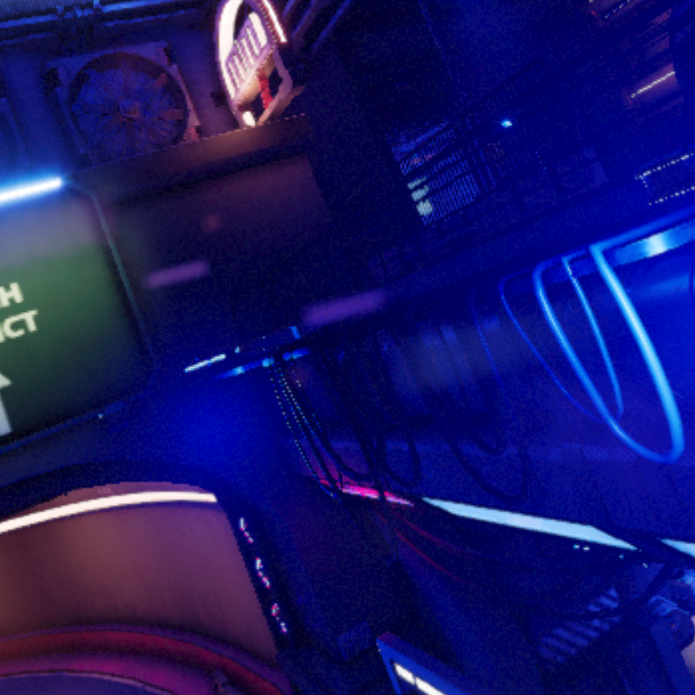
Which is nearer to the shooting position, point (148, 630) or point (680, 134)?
point (680, 134)

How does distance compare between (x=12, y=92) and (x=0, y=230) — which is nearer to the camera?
(x=0, y=230)

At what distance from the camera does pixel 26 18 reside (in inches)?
634

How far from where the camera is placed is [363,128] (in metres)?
23.1

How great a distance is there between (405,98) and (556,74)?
82.7 ft

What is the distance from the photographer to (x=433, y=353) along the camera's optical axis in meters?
10.2

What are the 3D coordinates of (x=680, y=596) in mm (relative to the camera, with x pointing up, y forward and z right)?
(-7739, 23121, 10263)

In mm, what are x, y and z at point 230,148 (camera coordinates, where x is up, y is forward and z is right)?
(5585, 17015, -3330)

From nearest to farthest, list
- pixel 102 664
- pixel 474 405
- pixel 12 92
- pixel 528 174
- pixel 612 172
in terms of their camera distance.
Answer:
1. pixel 474 405
2. pixel 528 174
3. pixel 12 92
4. pixel 612 172
5. pixel 102 664

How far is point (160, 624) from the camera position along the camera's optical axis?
109ft

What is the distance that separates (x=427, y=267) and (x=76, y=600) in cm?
3688

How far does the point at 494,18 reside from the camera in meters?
28.1

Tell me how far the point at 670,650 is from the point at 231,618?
1631 centimetres

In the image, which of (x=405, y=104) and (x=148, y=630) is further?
(x=148, y=630)

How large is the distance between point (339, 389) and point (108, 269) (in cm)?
1009

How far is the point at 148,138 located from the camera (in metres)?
18.9

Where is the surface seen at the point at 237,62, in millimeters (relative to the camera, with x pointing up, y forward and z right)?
(8644, 18257, -3356)

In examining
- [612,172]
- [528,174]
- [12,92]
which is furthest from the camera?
[612,172]

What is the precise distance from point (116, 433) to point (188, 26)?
559 inches

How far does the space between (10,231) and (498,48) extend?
25592 millimetres

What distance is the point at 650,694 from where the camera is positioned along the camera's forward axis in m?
17.9

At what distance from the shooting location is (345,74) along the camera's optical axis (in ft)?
75.8

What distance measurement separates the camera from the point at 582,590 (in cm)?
1816
